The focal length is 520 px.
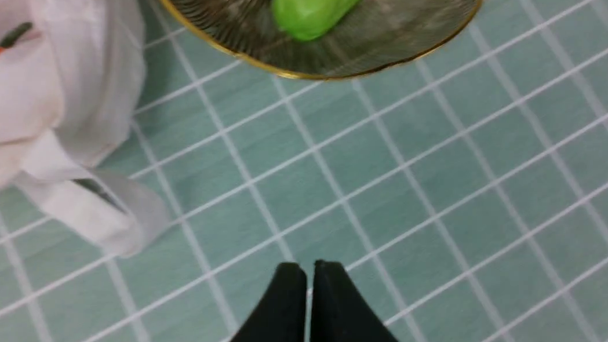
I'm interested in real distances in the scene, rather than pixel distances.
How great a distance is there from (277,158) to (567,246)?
19.4 cm

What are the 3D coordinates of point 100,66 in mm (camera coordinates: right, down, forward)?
(-99, -50, 254)

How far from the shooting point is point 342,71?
13.21 inches

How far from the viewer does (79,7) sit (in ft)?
0.820

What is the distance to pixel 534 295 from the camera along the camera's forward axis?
0.328 m

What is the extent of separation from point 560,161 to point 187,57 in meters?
0.257

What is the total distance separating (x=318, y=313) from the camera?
0.101 m

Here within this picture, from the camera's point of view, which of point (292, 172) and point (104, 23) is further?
point (292, 172)

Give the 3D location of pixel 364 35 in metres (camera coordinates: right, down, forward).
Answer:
(0.041, -0.091, 0.351)

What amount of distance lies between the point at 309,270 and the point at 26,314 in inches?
6.32

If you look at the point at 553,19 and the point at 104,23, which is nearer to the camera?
the point at 104,23

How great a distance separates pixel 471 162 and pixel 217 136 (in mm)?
166

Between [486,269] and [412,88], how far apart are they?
126mm

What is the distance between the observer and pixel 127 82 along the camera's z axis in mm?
278

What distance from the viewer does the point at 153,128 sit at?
0.328 meters

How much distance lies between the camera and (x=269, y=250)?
1.040ft

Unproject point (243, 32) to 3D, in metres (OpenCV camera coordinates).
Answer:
(-0.039, -0.090, 0.339)

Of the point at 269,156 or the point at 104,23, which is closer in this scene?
the point at 104,23

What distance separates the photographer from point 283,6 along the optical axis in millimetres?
325

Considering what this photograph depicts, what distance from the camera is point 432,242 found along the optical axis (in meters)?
0.329

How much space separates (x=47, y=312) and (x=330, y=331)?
10.27 inches
